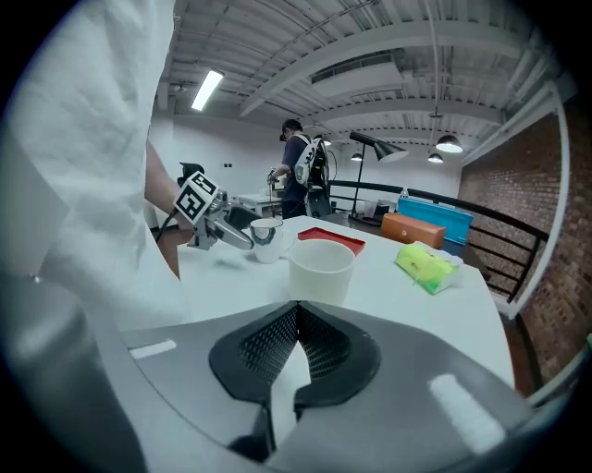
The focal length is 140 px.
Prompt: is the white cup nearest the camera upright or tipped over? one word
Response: upright

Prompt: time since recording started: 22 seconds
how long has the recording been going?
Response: 22 seconds

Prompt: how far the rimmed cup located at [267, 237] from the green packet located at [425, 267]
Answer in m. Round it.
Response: approximately 0.3 metres

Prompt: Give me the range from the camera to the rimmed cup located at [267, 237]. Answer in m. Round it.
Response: approximately 0.3 metres

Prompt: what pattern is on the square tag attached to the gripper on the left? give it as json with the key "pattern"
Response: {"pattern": "black and white blocky marker"}

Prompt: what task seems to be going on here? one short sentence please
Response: someone seems to be handling cups on a white table with hand-held grippers.

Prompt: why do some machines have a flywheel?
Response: a flywheel stores spinning energy and helps keep the machine's speed steady.

